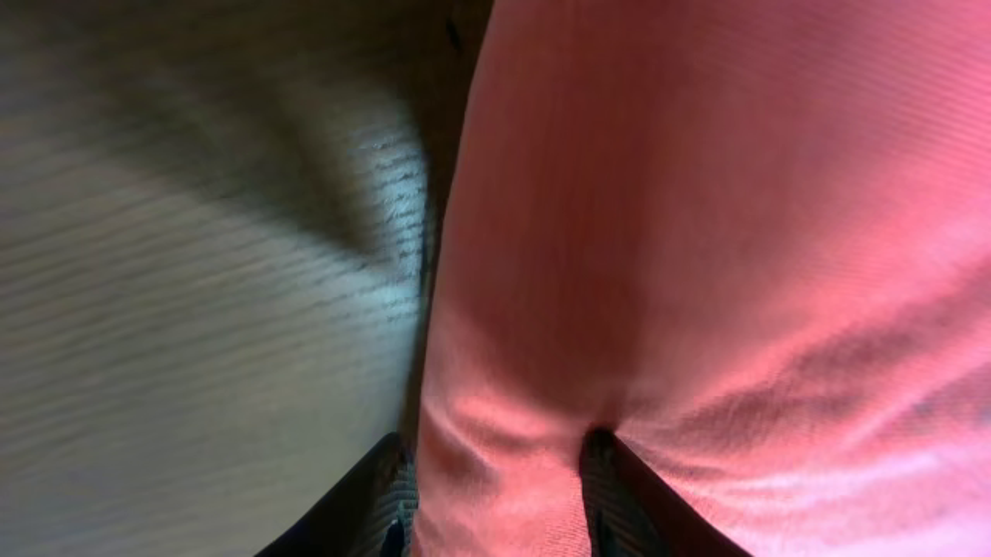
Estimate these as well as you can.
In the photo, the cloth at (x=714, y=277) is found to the right of the gripper.
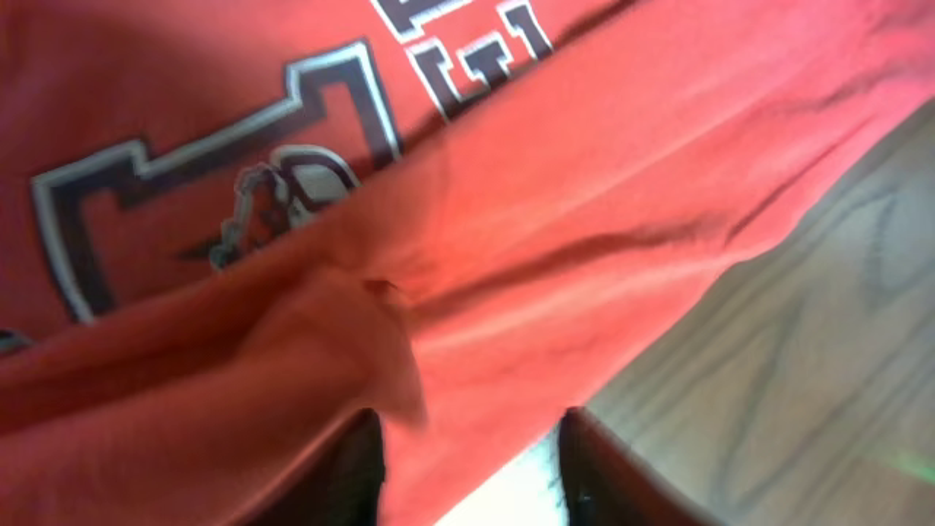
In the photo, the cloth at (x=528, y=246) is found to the right of the gripper.
